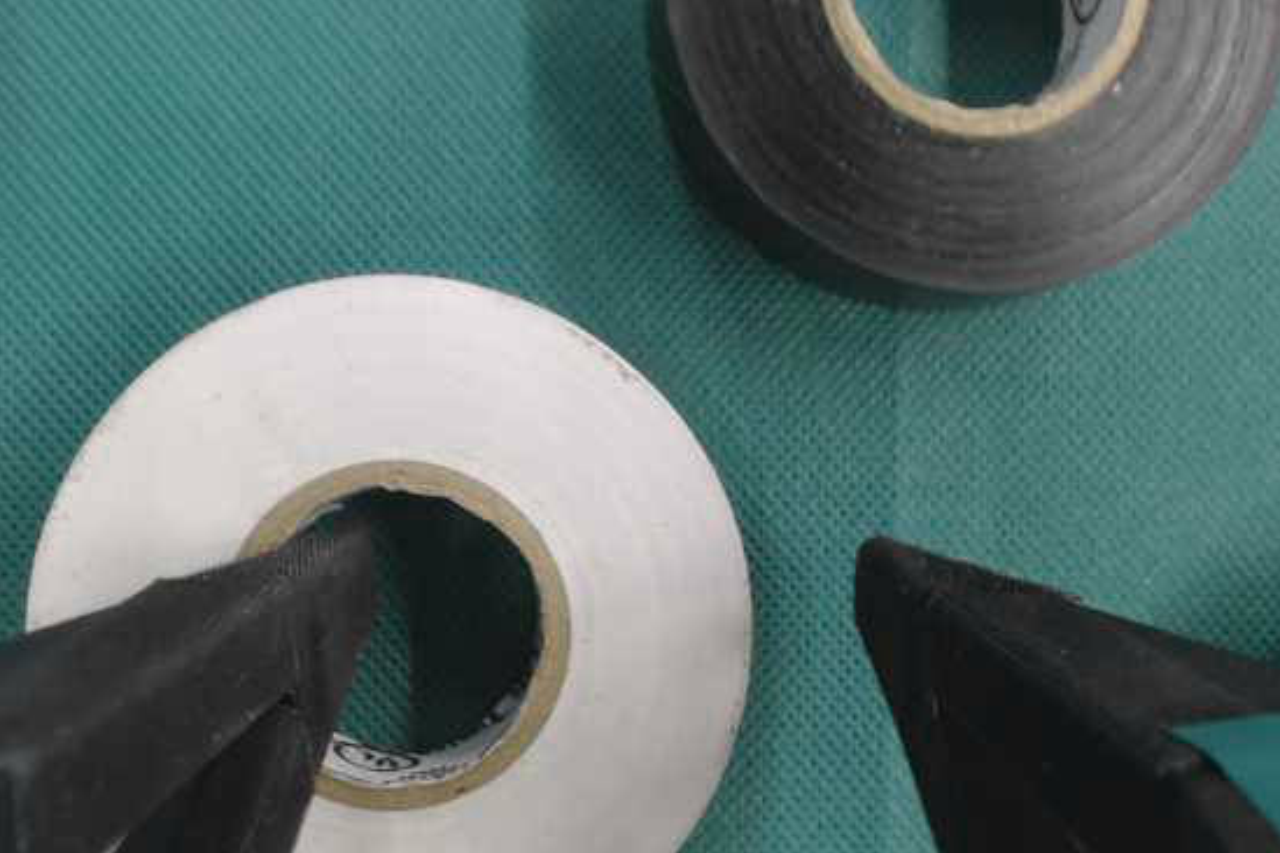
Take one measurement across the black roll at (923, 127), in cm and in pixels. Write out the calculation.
Real size ≈ 6.3 cm
Opposite edges: (674, 127), (1257, 127)
Apparent size = 1257 - 674 = 583 px
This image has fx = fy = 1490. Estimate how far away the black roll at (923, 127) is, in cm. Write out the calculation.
Depth = focal length * real size / apparent size = 1490 * 6.3 / 583 = 16.1 cm
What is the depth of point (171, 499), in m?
0.152
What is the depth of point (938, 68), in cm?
17.6
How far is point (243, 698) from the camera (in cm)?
12.9
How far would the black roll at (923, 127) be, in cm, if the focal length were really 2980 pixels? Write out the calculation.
Depth = focal length * real size / apparent size = 2980 * 6.3 / 583 = 32.2 cm
